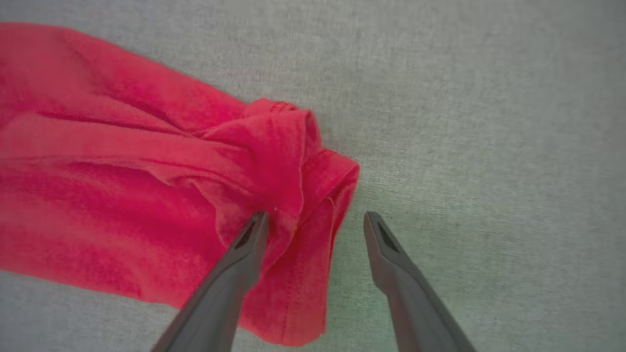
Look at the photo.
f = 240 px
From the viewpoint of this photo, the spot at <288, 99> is 14 centimetres away.
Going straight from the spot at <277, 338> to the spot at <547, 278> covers 15 centimetres.
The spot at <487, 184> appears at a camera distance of 13 centimetres.
